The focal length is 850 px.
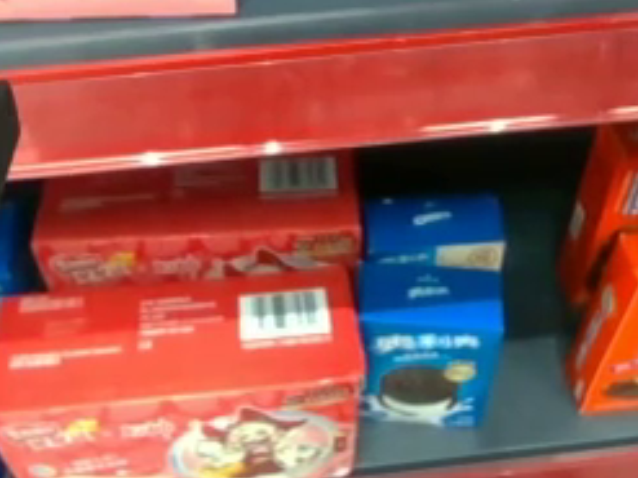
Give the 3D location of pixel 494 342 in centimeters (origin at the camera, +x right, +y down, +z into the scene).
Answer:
(12.3, 7.2, 61.0)

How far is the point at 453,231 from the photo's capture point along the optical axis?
0.616m

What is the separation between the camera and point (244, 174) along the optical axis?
626mm

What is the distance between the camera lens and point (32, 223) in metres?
0.669

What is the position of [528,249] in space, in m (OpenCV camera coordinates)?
(0.181, 0.008, 0.746)

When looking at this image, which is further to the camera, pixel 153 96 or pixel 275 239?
pixel 275 239

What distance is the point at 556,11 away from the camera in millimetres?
319

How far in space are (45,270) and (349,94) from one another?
1.201 feet

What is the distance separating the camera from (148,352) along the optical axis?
586mm

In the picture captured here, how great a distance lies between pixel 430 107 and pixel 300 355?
0.290m

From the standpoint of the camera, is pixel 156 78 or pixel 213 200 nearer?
pixel 156 78

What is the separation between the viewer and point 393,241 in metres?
0.613

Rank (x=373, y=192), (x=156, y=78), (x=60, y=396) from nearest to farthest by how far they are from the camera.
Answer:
(x=156, y=78)
(x=60, y=396)
(x=373, y=192)

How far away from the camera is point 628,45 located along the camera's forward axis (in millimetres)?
317

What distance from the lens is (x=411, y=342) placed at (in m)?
0.617

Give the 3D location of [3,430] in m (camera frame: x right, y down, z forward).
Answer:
(-0.206, 0.124, 0.546)

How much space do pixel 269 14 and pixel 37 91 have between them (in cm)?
9.4

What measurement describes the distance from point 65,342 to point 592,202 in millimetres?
399

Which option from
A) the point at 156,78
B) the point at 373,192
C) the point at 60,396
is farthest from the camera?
the point at 373,192

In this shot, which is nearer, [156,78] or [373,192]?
[156,78]

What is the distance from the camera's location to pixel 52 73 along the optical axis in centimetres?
31.1

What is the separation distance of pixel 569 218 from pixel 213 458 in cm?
38.2

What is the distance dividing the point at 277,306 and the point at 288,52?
319mm
